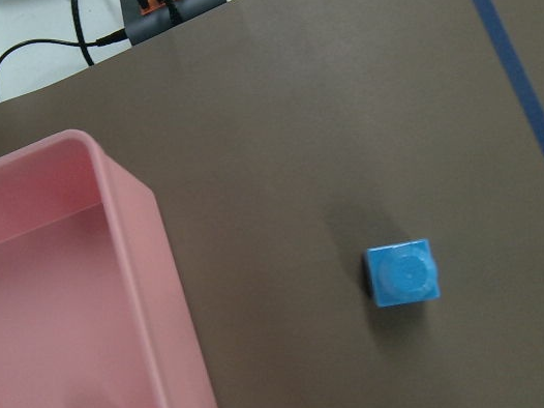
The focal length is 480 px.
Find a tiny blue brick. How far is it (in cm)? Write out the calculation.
Pixel: (401, 274)
Endpoints: (367, 280), (437, 268)
Apparent size = √((437 - 367)² + (280 - 268)²) = 71 px
True size ≈ 3.6 cm
Depth = focal length × true size / apparent size = 480 × 3.6 / 71 = 24.3 cm
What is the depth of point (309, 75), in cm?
31.3
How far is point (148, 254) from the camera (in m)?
0.26
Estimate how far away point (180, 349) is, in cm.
25.9
